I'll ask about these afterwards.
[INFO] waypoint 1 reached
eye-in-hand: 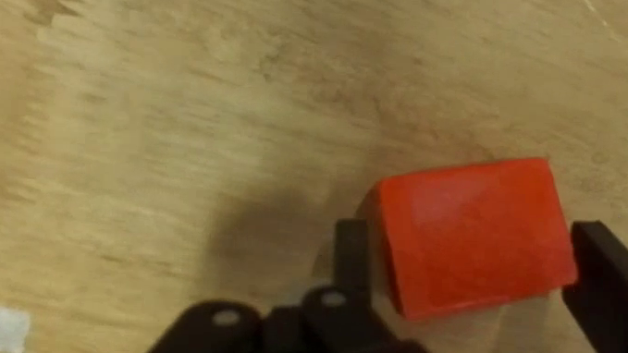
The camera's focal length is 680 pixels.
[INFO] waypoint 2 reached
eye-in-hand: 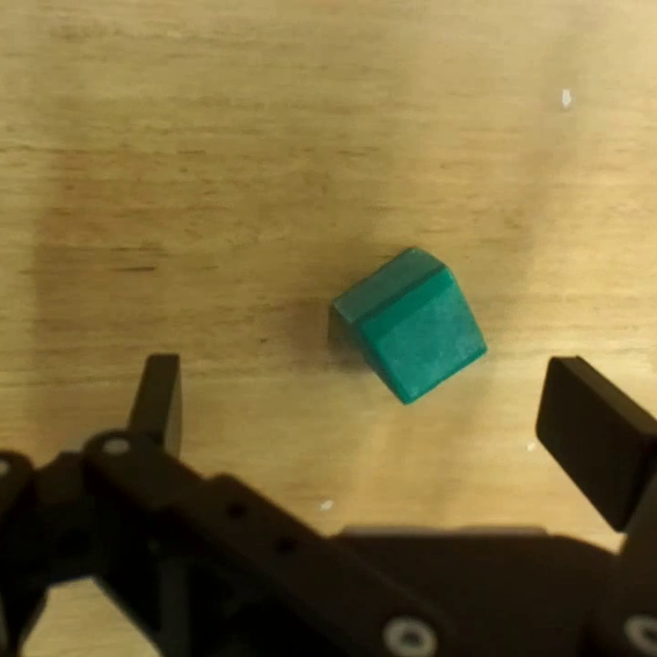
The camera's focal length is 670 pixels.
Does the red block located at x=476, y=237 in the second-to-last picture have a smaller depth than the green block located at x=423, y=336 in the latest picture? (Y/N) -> Y
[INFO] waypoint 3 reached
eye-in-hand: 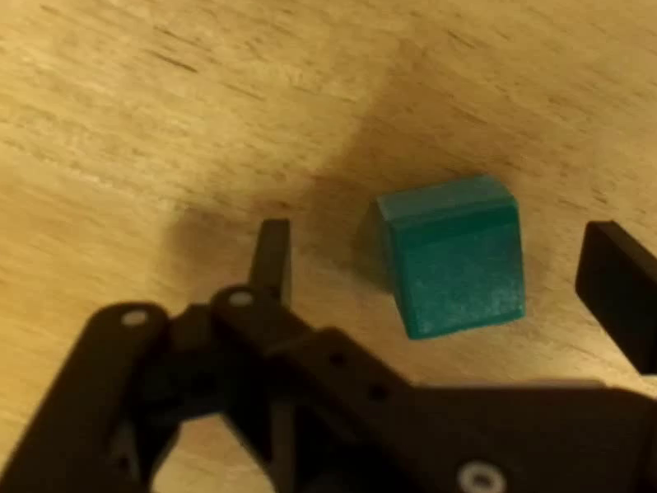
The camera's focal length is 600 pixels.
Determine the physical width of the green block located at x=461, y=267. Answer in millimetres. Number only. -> 35
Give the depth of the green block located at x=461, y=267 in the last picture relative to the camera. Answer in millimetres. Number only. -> 155
